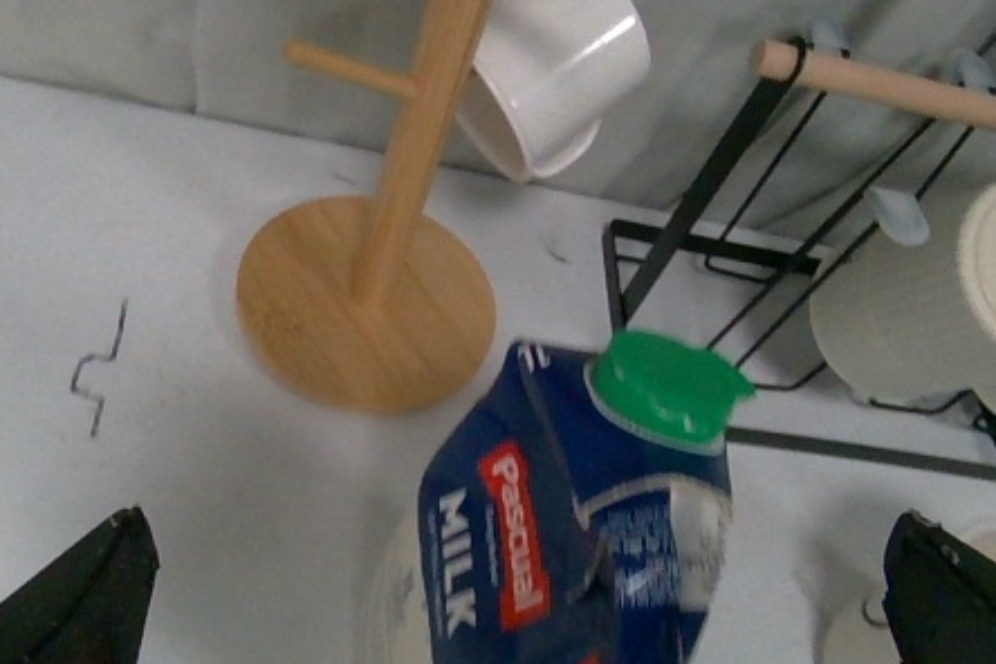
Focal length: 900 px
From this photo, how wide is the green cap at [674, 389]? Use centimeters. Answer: 3.0 cm
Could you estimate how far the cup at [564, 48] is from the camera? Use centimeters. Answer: 33.2 cm
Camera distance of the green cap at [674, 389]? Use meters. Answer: 0.186 m
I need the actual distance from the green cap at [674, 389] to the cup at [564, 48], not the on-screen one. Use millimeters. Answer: 187 mm
